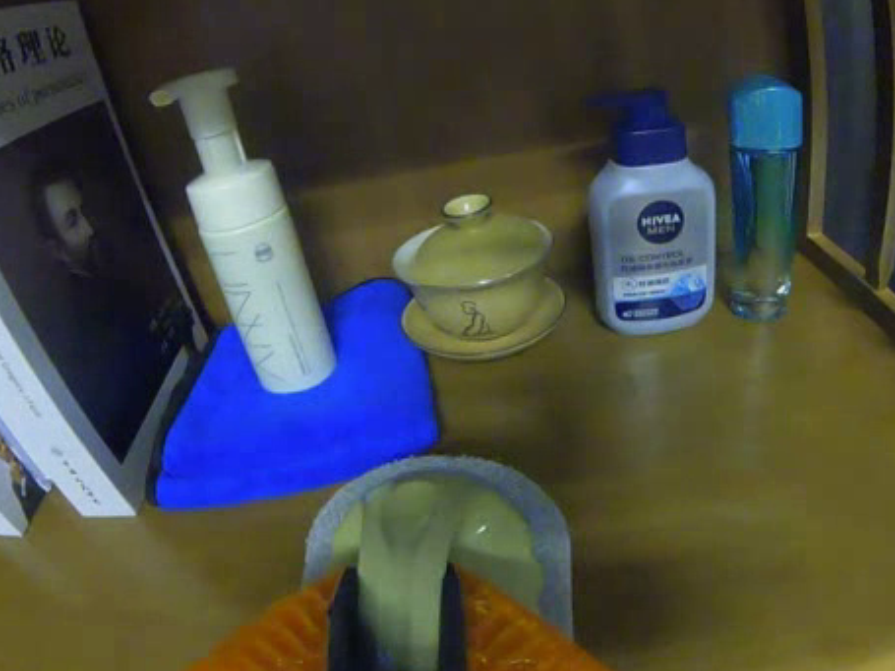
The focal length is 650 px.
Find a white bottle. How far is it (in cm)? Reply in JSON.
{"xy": [656, 203], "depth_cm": 27.4}
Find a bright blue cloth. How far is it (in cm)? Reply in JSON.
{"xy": [262, 445], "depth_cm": 27.5}
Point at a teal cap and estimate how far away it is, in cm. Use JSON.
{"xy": [768, 115], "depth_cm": 24.0}
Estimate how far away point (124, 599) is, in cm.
22.9
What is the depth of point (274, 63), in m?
0.325
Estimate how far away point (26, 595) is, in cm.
23.4
